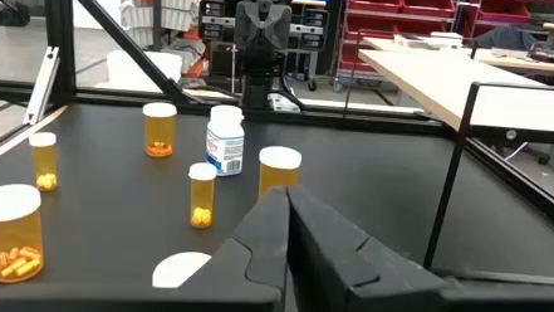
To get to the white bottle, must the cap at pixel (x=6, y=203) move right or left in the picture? right
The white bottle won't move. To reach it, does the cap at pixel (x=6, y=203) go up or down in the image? up
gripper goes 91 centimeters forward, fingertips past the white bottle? yes
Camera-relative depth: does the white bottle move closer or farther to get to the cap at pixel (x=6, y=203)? closer
